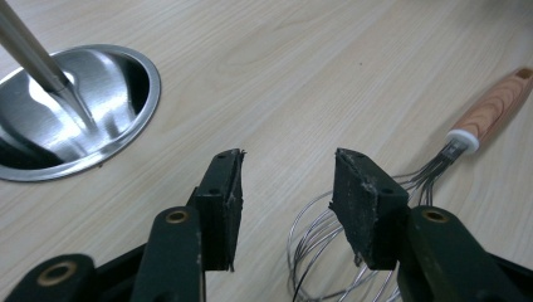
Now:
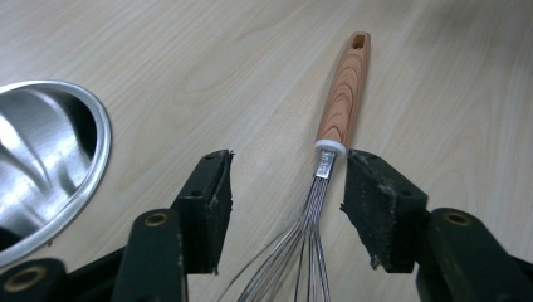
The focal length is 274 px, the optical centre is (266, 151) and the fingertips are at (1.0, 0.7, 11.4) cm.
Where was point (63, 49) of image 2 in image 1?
[127, 25]
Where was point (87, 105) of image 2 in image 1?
[142, 66]
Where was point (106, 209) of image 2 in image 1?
[150, 145]
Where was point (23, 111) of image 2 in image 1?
[83, 71]
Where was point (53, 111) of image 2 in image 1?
[111, 71]
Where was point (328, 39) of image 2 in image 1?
[355, 36]
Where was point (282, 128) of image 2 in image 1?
[309, 99]
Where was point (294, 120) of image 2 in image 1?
[320, 93]
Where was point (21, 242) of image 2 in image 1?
[64, 164]
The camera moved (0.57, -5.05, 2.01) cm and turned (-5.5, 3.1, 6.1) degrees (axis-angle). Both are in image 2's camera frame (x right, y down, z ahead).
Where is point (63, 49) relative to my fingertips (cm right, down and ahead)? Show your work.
Same point in image 1: (127, 25)
Lens distortion: small
Corrected for the turn = (127, 25) rotated by (5.5, -3.1, -6.1) degrees = (85, 5)
Parallax in y = 5 - 49 = -44 px
Pixels from centre = 5 - 151 = -146 px
Depth = (focal length × move down - pixels from centre × move ahead) / parallax = (274 × (-5.05) - (-146) × 2.01) / (-44) = (-1383.7 - (-293.46)) / (-44) = -1090.24 / (-44) = 24.8 cm
Right of the camera ≈ -18.6 cm
Down from the camera ≈ -9.3 cm
From the fingertips = (right, down, depth) - fingertips = (-18.6, -9.3, 24.8) - (1.0, 0.7, 11.4) = (-19.6, -10.0, 13.4) cm
Between the fingers? no
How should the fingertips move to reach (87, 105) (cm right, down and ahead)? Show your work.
Same point in image 1: (142, 66)
Lens distortion: small
Corrected for the turn = (142, 66) rotated by (5.5, -3.1, -6.1) degrees = (109, 49)
Parallax in y = 49 - 105 = -56 px
Pixels from centre = 49 - 151 = -102 px
Depth = (focal length × move down - pixels from centre × move ahead) / parallax = (274 × (-5.05) - (-102) × 2.01) / (-56) = (-1383.7 - (-205.02)) / (-56) = -1178.68 / (-56) = 21.0 cm
Right of the camera ≈ -13.9 cm
Down from the camera ≈ -3.6 cm
From the fingertips = (right, down, depth) - fingertips = (-13.9, -3.6, 21.0) - (1.0, 0.7, 11.4) = (-14.9, -4.3, 9.6) cm
Between the fingers? no
